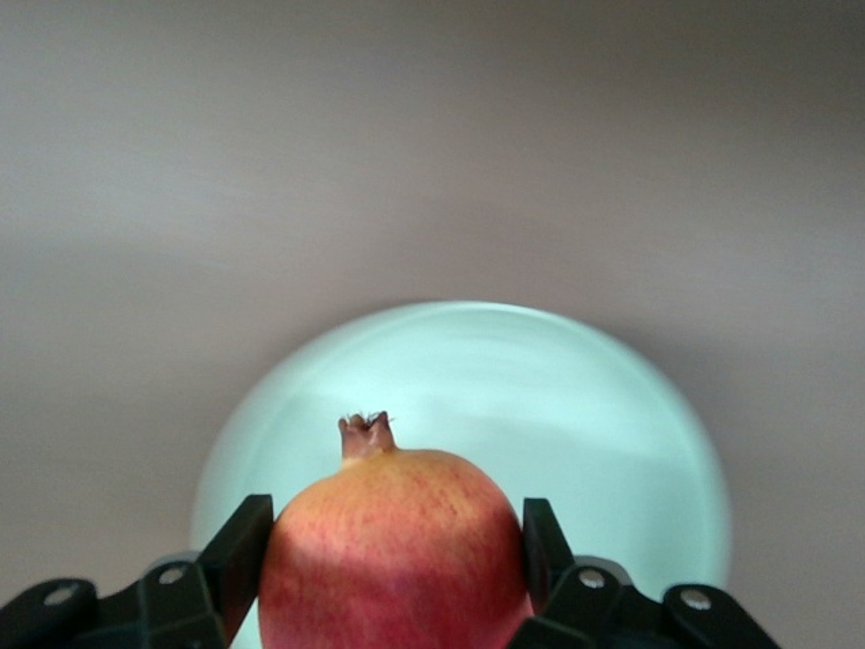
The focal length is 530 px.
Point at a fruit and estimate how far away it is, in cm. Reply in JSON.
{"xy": [395, 553], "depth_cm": 12.2}
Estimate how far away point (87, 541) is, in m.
0.247
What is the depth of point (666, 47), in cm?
23.0
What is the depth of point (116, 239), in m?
0.233
